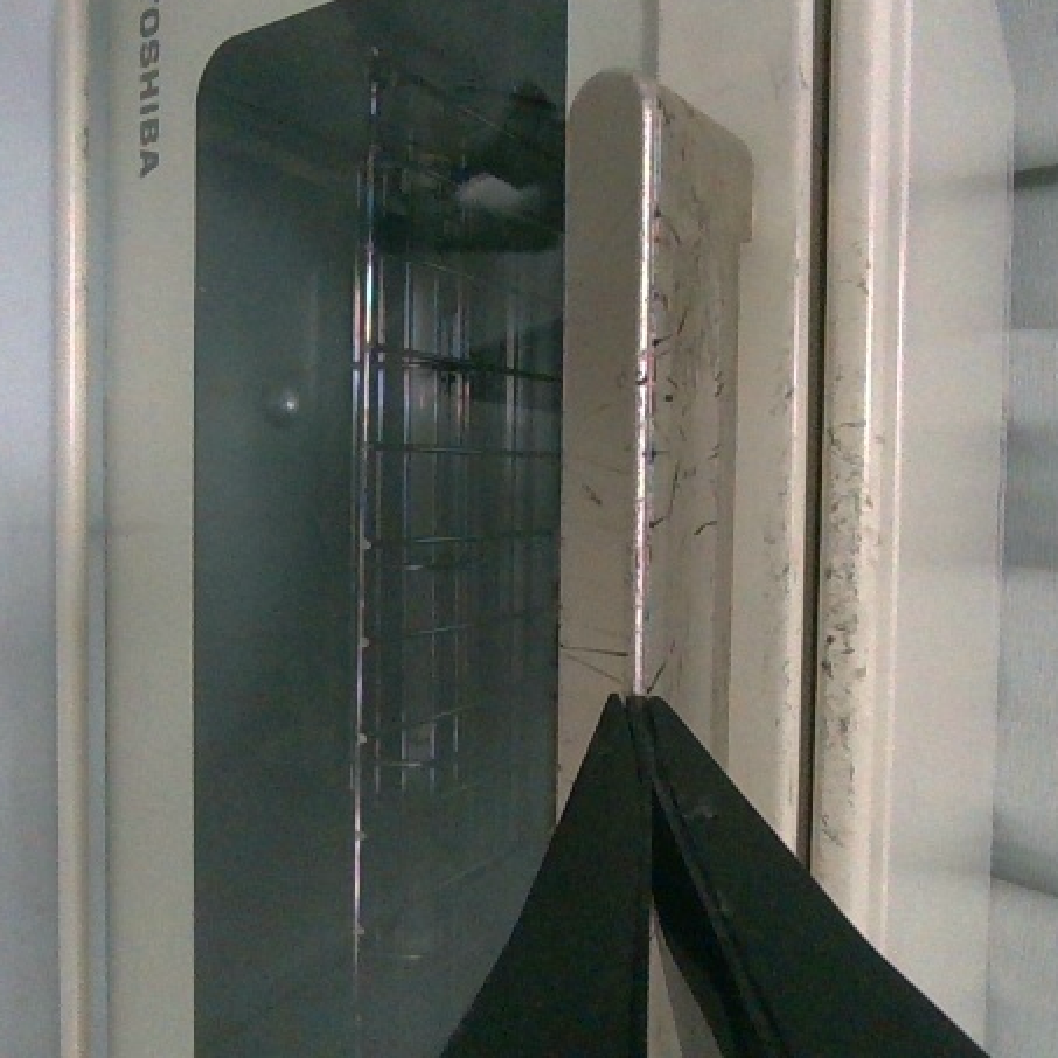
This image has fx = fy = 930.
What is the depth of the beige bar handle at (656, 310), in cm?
9.7
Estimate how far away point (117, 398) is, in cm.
21.1
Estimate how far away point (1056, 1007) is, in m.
0.28
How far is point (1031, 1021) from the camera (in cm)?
28.5
